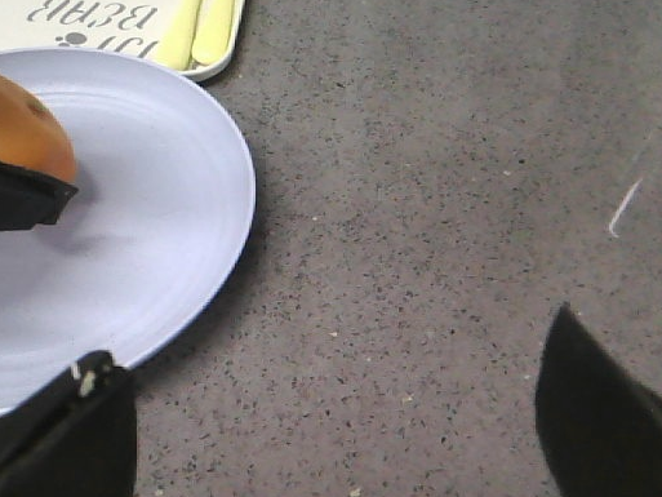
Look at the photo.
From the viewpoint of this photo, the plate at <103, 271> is 0.32 meters away.
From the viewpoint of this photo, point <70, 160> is 0.30 meters away.
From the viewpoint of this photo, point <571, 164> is 0.39 meters away.
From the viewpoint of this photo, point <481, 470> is 0.28 meters away.
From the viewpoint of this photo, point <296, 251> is 0.34 meters away.
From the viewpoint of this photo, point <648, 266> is 0.35 meters away.
